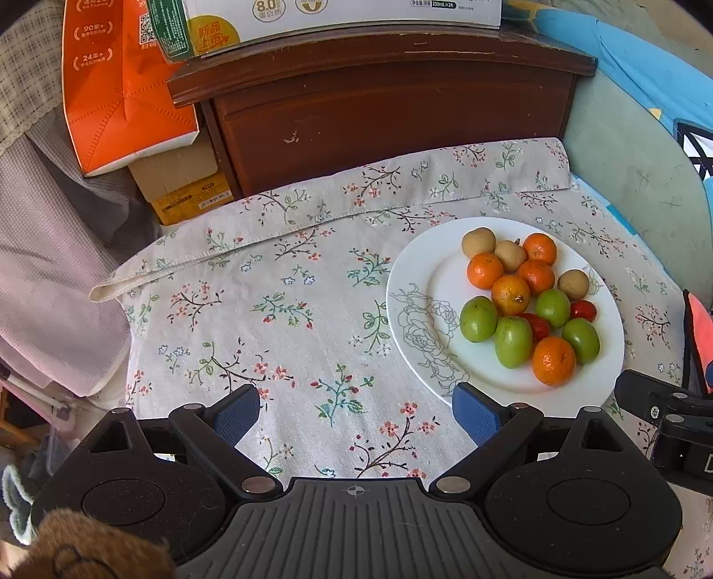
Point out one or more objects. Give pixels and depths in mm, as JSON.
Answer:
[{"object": "white plate", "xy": [415, 285], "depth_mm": 256}, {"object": "dark wooden cabinet", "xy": [392, 120], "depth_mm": 302}, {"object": "orange bag", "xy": [116, 89], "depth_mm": 252}]

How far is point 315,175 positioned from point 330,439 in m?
0.260

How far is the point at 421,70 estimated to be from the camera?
261 mm

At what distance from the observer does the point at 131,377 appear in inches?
9.40

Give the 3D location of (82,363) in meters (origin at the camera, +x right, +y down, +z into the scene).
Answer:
(-0.439, 0.089, 0.392)

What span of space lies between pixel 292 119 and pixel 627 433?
39.5 centimetres

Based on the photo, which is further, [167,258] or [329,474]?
[167,258]

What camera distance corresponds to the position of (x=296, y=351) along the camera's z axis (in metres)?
0.245

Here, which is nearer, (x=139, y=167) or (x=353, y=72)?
(x=353, y=72)

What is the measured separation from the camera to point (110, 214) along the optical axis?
364 mm

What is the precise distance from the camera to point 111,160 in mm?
294

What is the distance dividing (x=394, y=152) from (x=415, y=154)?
2.4cm

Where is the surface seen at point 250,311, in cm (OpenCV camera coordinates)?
(-8.8, 0.3, 26.6)

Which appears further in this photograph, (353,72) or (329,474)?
(353,72)

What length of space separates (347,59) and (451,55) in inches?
4.04

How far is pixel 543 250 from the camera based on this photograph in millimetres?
249

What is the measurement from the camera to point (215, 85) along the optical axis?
21.2 centimetres

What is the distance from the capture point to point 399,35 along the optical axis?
0.217 m
